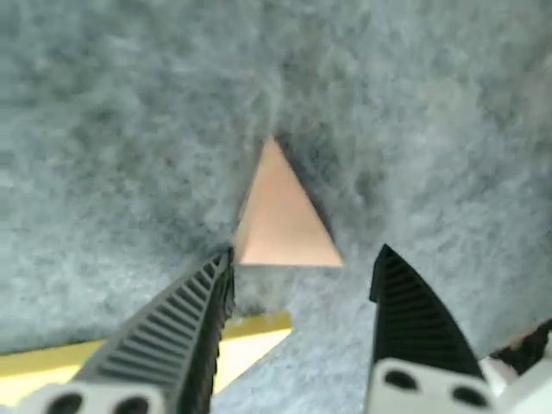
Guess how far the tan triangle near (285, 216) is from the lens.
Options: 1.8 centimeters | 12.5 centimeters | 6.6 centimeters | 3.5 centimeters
12.5 centimeters
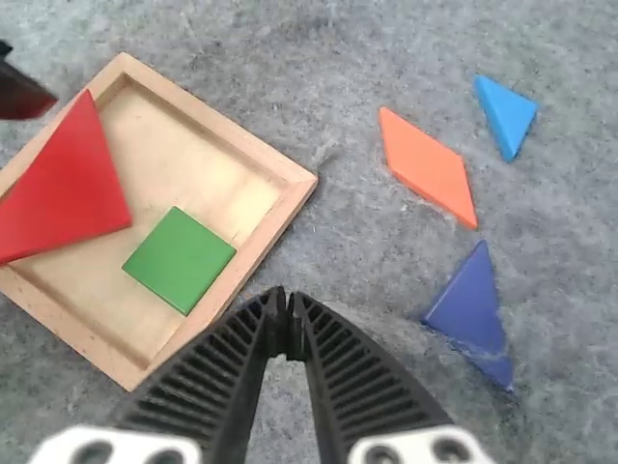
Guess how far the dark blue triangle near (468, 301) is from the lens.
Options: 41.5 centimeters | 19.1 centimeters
19.1 centimeters
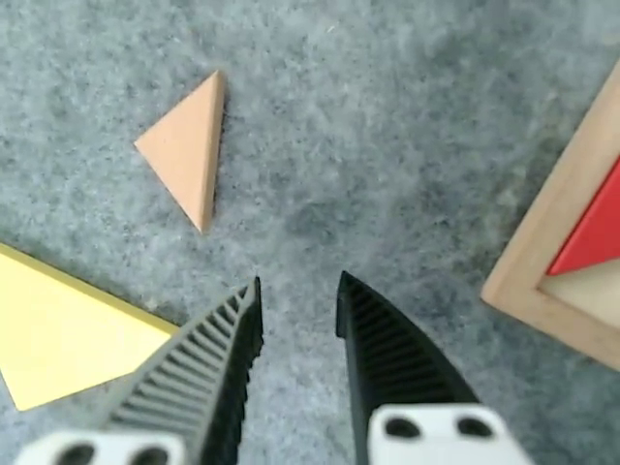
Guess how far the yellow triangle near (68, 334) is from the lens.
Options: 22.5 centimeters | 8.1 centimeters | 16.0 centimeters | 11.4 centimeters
16.0 centimeters
